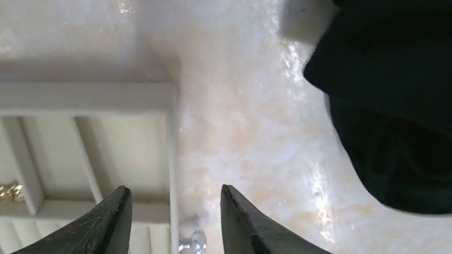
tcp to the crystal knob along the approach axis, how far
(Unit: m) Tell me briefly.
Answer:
0.03 meters from the fingertips.
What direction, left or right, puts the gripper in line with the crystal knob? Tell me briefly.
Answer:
Going by the photo, right.
